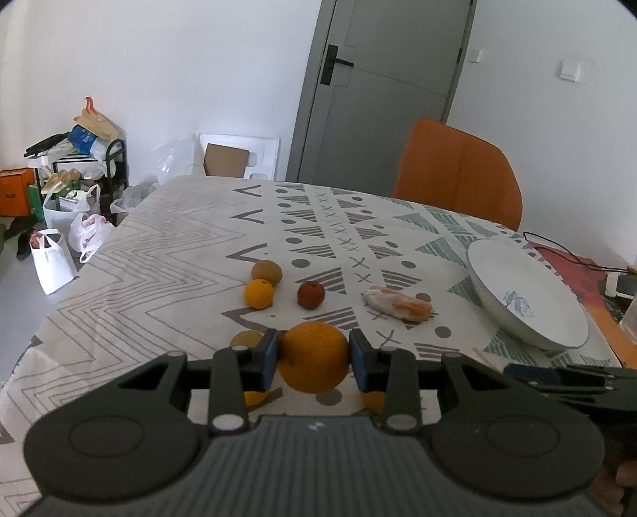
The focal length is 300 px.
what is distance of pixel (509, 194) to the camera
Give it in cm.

77.2 centimeters

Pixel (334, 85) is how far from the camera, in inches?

55.1 inches

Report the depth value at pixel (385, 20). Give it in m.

1.176 meters

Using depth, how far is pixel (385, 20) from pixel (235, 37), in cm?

81.5 centimeters

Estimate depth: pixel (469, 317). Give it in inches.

11.3 inches

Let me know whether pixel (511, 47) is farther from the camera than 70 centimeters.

yes

